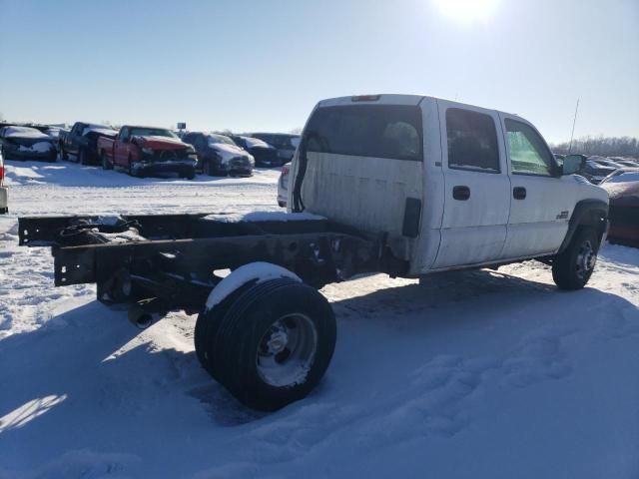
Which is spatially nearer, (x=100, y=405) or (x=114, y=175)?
(x=100, y=405)

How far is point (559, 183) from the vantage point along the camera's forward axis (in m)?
5.72

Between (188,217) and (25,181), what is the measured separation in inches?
485

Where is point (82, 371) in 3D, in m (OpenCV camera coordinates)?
(-1.62, 0.90, 3.57)

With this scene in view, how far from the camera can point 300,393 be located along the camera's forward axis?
3.35 m

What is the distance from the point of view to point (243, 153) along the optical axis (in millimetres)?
19859

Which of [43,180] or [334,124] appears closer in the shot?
[334,124]

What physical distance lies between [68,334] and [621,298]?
18.7ft

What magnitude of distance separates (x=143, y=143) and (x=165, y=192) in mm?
3438

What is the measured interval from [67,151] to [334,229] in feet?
64.3

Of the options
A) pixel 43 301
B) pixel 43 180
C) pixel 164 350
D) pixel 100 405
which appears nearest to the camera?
pixel 100 405

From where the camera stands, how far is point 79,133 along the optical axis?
20453mm

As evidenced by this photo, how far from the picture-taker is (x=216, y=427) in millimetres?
3037

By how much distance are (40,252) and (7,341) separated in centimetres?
273

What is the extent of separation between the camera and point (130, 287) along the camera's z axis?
3.27 meters

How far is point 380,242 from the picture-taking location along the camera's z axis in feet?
14.7

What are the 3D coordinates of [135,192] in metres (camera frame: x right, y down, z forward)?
(-4.66, -1.20, 13.23)

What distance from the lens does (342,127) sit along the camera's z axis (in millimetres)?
5160

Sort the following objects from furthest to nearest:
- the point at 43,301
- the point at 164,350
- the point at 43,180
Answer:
the point at 43,180
the point at 43,301
the point at 164,350

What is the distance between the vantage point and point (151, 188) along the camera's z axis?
46.7ft

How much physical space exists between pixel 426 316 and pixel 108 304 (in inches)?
119

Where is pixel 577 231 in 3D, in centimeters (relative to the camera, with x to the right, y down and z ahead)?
(310, -10, 629)

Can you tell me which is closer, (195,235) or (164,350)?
(164,350)
